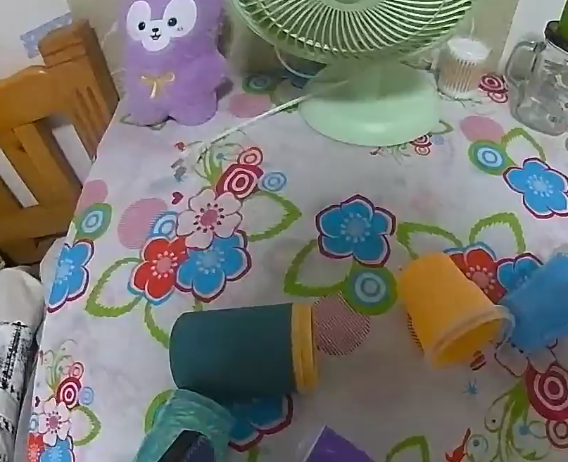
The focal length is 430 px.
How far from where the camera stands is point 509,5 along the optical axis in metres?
0.483

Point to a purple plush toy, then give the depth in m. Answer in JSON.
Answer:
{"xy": [169, 39], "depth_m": 0.460}

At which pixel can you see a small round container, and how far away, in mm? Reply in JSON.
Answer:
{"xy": [462, 65], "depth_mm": 491}

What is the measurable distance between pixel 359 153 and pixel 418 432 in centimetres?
30.4

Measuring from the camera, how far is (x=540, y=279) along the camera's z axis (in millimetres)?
302

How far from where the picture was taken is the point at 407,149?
47.5 centimetres

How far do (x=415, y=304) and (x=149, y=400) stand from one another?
0.773 ft

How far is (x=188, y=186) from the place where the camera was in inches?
18.73

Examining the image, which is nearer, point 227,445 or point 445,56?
point 227,445

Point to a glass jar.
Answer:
(552, 84)

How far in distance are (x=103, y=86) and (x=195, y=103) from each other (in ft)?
0.545

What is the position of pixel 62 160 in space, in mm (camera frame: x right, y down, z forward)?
(-395, -137, 688)

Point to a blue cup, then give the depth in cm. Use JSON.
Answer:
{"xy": [552, 306], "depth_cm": 28.4}

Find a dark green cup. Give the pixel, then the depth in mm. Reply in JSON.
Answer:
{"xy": [239, 356], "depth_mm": 297}

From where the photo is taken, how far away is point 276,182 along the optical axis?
0.463 meters

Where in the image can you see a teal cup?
[179,426]

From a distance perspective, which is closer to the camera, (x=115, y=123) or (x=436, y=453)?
(x=436, y=453)

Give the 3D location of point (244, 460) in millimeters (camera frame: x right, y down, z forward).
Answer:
(-38, 172, 300)

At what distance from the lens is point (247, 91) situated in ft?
1.876

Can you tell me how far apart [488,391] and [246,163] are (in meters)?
0.344

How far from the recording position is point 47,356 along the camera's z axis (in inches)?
14.76

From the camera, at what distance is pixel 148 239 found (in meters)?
0.440

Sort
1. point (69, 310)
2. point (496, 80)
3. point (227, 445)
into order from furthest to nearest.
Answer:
point (496, 80)
point (69, 310)
point (227, 445)
